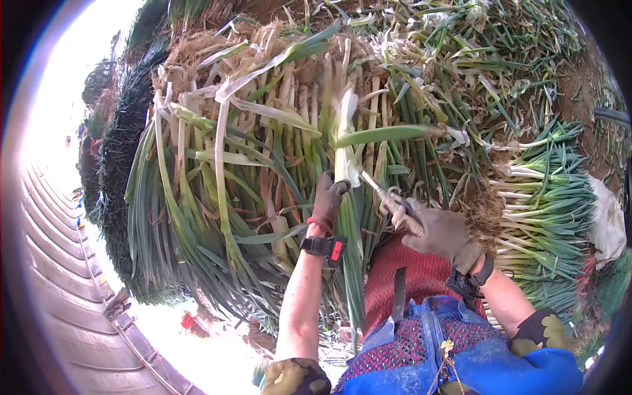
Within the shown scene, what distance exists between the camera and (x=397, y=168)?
24.23 inches

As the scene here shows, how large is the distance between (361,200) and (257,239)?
0.34m

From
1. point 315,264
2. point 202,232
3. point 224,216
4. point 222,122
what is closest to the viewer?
point 315,264

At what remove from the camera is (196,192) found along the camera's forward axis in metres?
0.53

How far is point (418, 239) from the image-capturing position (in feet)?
1.14

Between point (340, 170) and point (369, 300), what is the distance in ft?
1.28

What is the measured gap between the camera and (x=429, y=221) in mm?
334

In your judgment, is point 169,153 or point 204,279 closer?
point 169,153

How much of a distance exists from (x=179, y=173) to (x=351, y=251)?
0.52 m

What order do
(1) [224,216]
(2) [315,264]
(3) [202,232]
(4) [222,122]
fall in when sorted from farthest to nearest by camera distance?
(3) [202,232] > (1) [224,216] > (4) [222,122] > (2) [315,264]

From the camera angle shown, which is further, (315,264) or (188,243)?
(188,243)

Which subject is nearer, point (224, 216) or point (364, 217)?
point (224, 216)

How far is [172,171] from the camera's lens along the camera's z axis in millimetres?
497

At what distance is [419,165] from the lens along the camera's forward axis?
686mm

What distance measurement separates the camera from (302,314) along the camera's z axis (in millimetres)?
324

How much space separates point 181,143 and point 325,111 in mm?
450

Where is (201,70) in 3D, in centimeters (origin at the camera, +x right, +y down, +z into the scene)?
(-40.3, -41.3, 43.5)

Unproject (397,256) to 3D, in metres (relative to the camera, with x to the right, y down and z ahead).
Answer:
(0.237, 0.188, 0.673)

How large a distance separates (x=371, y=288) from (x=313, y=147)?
475mm

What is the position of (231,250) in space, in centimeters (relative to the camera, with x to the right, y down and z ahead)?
(-29.0, 14.1, 53.6)

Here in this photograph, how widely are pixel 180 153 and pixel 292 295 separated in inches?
18.69

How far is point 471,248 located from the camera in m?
0.28

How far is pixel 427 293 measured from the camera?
456 millimetres
